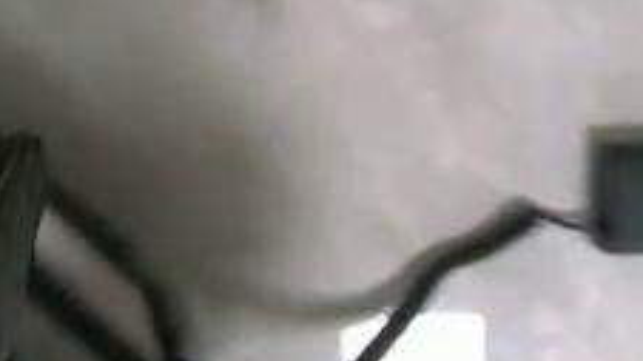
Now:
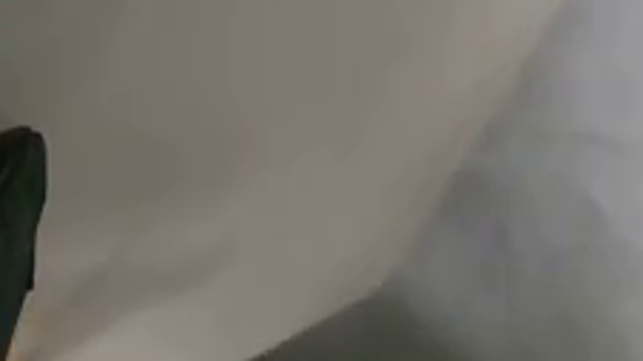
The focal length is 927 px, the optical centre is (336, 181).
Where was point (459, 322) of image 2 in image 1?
[43, 41]
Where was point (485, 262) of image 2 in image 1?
out of view
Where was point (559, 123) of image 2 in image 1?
out of view
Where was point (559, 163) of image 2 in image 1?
out of view
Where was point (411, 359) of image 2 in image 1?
[2, 83]
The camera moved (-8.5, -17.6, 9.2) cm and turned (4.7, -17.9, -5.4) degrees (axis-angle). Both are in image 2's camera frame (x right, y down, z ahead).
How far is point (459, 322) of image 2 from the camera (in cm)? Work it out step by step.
In image 1: (43, 41)
Lens distortion: small
Without the rotation = (43, 41) rotated by (-4.7, 17.9, 5.4) degrees = (353, 111)
Shift in y = 111 - 322 = -211 px
Pixels from centre = 111 - 181 = -70 px
Depth = (focal length · move down - pixels from centre · move ahead) / shift = (927 · (-17.6) - (-70) · 9.2) / (-211) = (-16315.2 - (-644)) / (-211) = -15671.2 / (-211) = 74.3 cm
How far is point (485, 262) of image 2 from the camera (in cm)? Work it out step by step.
In image 1: out of view, so can't triangulate
Estimated depth ≈ 73.1 cm
